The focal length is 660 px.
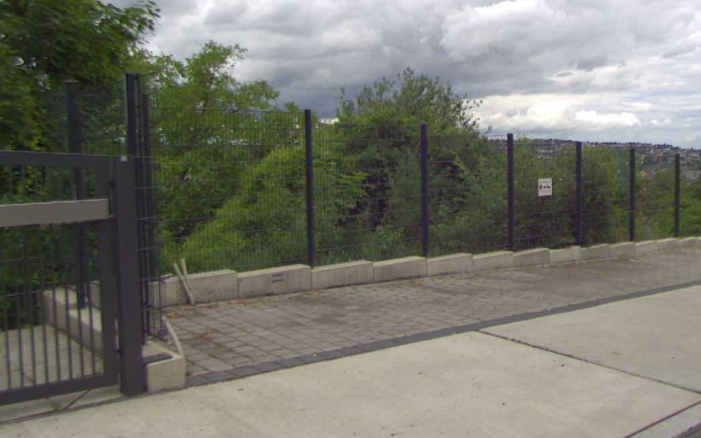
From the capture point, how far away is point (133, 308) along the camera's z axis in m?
7.40

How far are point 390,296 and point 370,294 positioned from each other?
241 millimetres

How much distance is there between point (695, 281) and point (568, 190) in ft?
12.8

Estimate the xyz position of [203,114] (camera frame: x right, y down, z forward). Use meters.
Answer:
(-4.37, -3.09, 20.88)

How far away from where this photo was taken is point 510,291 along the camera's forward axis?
8.44m

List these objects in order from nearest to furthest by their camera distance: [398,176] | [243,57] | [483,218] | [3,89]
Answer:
[3,89] < [483,218] < [398,176] < [243,57]

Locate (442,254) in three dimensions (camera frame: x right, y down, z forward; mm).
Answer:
(1439, 527, 10182)

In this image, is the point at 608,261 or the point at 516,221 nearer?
the point at 608,261

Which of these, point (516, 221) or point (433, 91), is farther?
point (433, 91)

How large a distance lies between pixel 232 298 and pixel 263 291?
425mm

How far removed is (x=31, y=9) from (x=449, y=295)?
6.20 m

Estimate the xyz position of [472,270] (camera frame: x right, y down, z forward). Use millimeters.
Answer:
(1912, 777, 10207)

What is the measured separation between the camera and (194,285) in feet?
25.6

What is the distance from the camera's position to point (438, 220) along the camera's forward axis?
1258 cm

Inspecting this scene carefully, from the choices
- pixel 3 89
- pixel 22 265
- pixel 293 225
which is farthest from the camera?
pixel 293 225

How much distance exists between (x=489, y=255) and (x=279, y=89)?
46.0 feet

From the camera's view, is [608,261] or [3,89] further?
[608,261]

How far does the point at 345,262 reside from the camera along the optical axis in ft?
29.9

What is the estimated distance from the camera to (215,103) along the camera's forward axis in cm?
2194

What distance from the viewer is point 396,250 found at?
37.9 ft

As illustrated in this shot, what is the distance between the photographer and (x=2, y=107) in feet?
28.4

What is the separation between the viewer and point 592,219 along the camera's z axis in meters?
13.1

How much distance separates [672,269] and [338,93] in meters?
7.71
